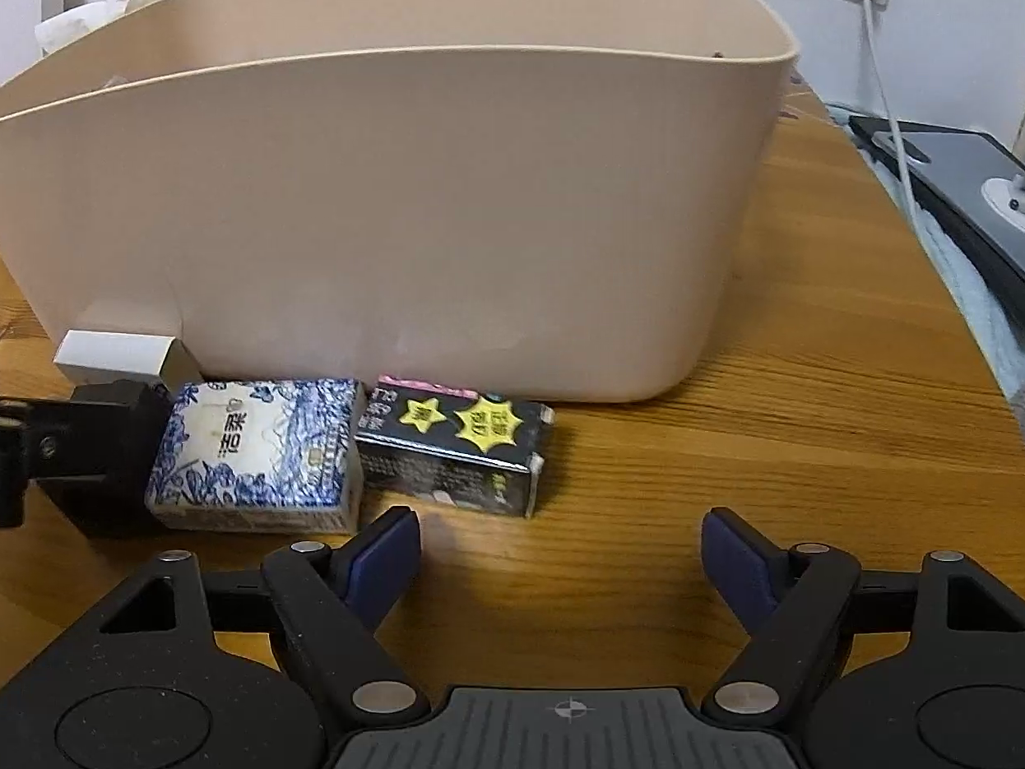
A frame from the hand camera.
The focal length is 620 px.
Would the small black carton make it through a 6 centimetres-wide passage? yes
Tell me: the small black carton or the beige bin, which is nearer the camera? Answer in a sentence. The beige bin is in front.
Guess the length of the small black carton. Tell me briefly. around 5.2 centimetres
